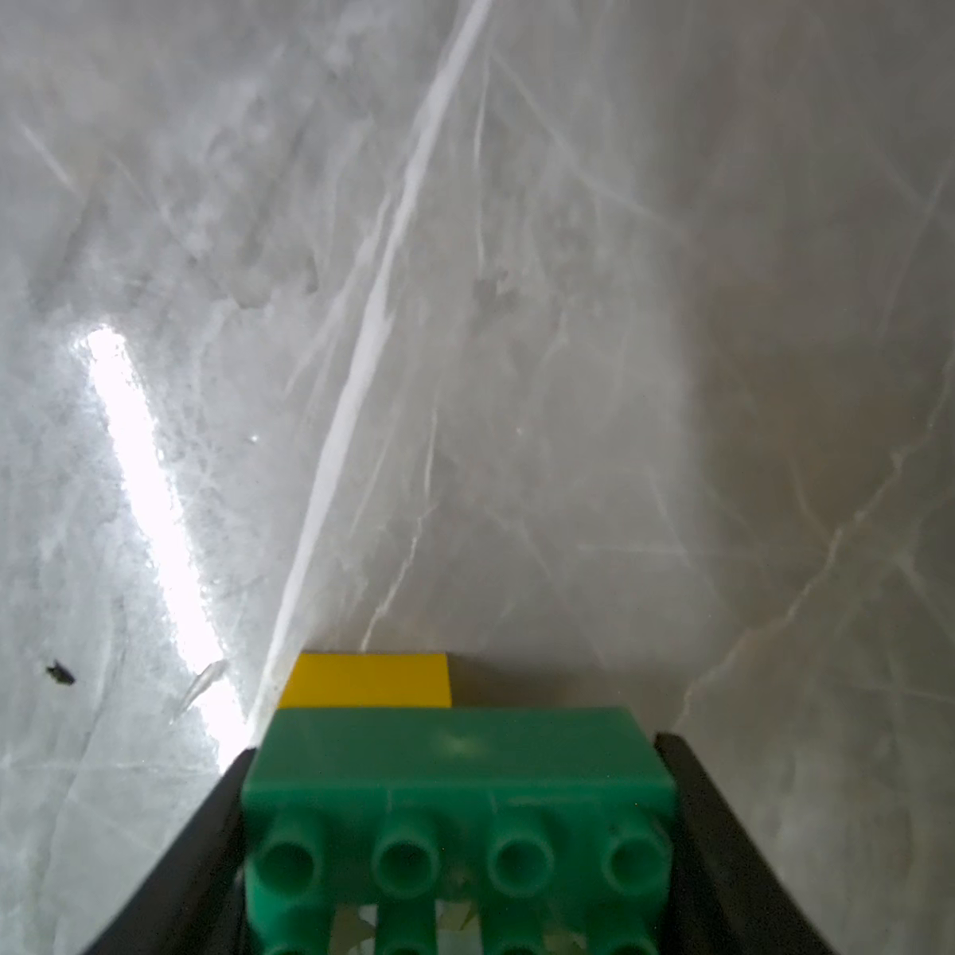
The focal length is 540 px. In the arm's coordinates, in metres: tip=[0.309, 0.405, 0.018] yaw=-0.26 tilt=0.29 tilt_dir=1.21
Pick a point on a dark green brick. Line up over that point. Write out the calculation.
Dark green brick: pixel (458, 798)
Where the gripper would land: (426, 781)
Offset right in the image ≈ 0.004 m
Offset up in the image ≈ 0.013 m (measured in the arm's xy plane; from this camera angle, the point appears below the landing spot)
Image right, in the arm's axes = (cos(yaw), sin(yaw)) = (cos(-0.26), sin(-0.26)) = (0.966, -0.257)
Image up, in the arm's axes = (-sin(yaw), cos(yaw)) = (0.257, 0.966)
Move = offset right · image right + offset up · image up = 0.004 · (0.966, -0.257) + 0.013 · (0.257, 0.966) = (0.007, 0.012) m
Target = tip + move = (0.309, 0.405) + (0.007, 0.012) = (0.316, 0.417) m
Length of the move = √(0.007² + 0.012²) = 0.014 m
Lined up before moving (within 0.02 m)? 0.014 < 0.02, so yes
